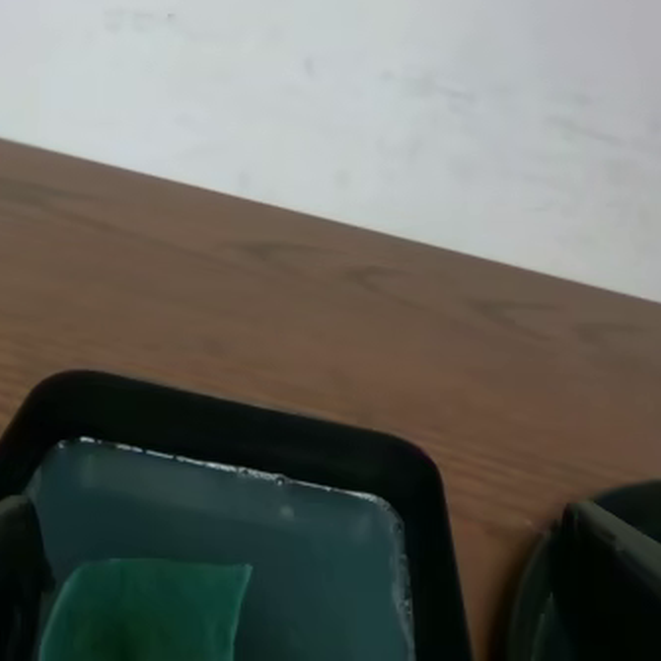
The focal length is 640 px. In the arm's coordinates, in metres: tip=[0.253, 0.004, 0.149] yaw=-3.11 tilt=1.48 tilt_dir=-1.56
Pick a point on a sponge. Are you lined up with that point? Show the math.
Sponge: pixel (146, 612)
Where the gripper would land if lowered straight down: below the image
Offset right in the image ≈ -0.020 m
Offset up in the image ≈ 0.069 m
Image right, in the arm's axes = (cos(yaw), sin(yaw)) = (cos(-3.11), sin(-3.11)) = (-1.000, -0.032)
Image up, in the arm's axes = (-sin(yaw), cos(yaw)) = (0.032, -1.000)
Move = offset right × image right + offset up × image up = -0.020 × (-1.000, -0.032) + 0.069 × (0.032, -1.000) = (0.022, -0.068) m
Target = tip + move = (0.253, 0.004) + (0.022, -0.068) = (0.275, -0.064) m
Length of the move = √(0.022² + (-0.068)²) = 0.071 m
Lined up (within 0.02 m)? 0.071 ≥ 0.02, so no
